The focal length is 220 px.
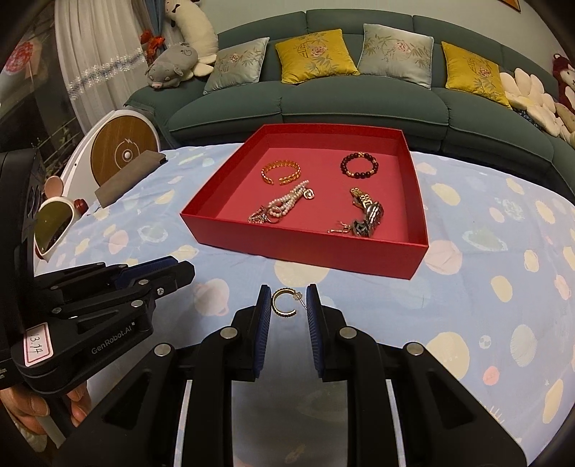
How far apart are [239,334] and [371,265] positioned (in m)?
0.141

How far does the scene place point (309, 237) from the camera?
0.180 meters

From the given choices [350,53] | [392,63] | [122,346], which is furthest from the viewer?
[350,53]

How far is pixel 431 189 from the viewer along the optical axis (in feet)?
0.849

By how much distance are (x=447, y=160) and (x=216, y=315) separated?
420mm

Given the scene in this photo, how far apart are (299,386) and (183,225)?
25.0cm

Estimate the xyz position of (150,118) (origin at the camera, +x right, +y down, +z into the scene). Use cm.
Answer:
(-84.1, -70.2, 102.6)

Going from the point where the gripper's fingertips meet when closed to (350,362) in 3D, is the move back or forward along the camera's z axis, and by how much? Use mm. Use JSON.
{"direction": "back", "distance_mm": 66}

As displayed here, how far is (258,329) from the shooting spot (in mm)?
82

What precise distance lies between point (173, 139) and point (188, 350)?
4.549 feet

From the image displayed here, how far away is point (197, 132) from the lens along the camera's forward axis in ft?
3.362

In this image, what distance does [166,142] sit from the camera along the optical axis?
116.9cm

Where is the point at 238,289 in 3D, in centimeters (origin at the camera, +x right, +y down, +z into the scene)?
(-4.8, 5.4, 20.6)

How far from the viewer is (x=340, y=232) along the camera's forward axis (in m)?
0.232

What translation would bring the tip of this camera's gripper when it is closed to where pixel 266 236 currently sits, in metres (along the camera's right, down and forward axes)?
(-0.020, -0.033, 0.069)

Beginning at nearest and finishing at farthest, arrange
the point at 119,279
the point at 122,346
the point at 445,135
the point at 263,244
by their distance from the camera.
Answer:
the point at 122,346, the point at 119,279, the point at 263,244, the point at 445,135

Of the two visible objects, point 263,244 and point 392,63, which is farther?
point 392,63

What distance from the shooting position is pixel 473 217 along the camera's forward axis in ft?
0.699

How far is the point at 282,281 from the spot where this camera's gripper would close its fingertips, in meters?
0.077

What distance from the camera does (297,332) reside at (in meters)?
0.169

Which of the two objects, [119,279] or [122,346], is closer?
[122,346]

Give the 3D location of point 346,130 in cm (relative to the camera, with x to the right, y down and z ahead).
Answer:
(9.7, -16.8, 32.7)

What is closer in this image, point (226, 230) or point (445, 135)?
point (226, 230)

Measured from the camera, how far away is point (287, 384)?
140 mm

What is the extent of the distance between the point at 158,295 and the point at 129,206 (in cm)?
34.6

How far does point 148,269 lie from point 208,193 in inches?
5.51

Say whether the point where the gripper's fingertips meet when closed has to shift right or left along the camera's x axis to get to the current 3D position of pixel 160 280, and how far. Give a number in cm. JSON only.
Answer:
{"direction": "left", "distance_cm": 8.4}
